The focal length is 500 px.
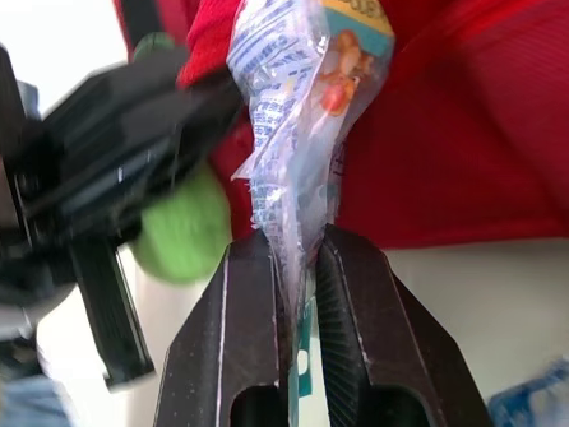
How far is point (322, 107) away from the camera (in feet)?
0.27

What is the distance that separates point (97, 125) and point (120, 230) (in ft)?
0.14

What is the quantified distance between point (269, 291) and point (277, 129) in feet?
0.09

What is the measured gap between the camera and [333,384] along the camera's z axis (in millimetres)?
72

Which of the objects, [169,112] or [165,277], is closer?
[169,112]

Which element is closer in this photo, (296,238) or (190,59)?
(296,238)

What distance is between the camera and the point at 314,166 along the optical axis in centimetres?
8.2

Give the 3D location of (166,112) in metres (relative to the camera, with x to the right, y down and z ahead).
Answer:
(-0.025, -0.021, 0.102)

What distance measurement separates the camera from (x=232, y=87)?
0.342ft

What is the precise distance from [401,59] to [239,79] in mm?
31

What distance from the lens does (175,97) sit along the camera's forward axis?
0.338ft

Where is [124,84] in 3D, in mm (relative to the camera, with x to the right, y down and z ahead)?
(-34, -28, 104)

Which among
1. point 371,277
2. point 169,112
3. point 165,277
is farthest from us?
point 165,277

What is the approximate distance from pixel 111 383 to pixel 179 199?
58mm

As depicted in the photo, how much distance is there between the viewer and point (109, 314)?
140 millimetres

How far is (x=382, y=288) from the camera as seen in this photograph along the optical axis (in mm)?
72

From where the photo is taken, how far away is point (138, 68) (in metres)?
0.11
